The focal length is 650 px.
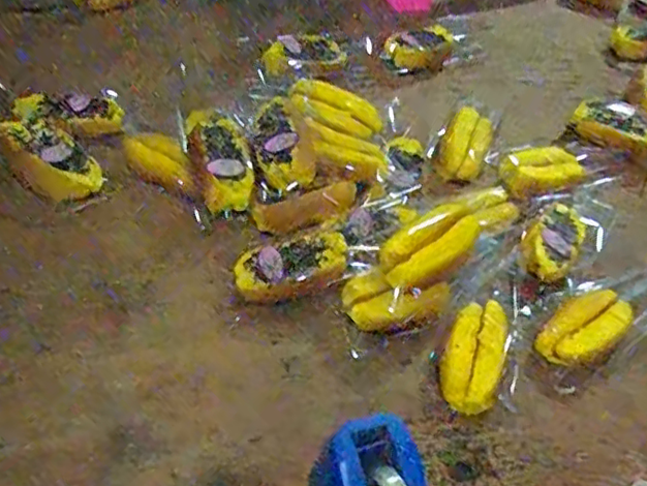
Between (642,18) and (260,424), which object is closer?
(260,424)

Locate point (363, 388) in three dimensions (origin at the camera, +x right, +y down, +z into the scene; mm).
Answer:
(42, 152, 677)

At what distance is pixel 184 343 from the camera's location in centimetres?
65.4

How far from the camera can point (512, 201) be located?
0.812 m

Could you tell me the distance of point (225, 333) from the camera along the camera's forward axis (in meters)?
0.663

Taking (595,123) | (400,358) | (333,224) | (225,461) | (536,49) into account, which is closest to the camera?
(225,461)

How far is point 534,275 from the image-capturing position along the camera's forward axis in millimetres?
747

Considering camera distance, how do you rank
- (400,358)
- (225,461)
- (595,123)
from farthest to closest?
(595,123) → (400,358) → (225,461)

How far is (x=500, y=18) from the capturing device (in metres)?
1.197

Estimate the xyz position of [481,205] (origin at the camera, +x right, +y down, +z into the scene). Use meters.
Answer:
(0.193, -0.046, 0.792)

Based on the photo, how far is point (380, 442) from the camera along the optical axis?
1.718ft

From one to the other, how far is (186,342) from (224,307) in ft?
0.171

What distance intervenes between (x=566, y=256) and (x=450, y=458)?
0.287 m

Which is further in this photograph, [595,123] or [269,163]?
[595,123]

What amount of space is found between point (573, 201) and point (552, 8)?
21.73 inches

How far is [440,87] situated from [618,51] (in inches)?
15.47

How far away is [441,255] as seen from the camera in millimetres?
710

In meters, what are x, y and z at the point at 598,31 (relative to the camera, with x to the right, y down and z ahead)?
(0.516, -0.396, 1.210)

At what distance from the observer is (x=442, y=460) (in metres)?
0.629

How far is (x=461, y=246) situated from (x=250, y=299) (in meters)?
0.239

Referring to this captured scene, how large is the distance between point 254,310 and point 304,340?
0.200 feet

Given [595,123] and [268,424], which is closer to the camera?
[268,424]

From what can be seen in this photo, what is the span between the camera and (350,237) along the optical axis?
744 millimetres
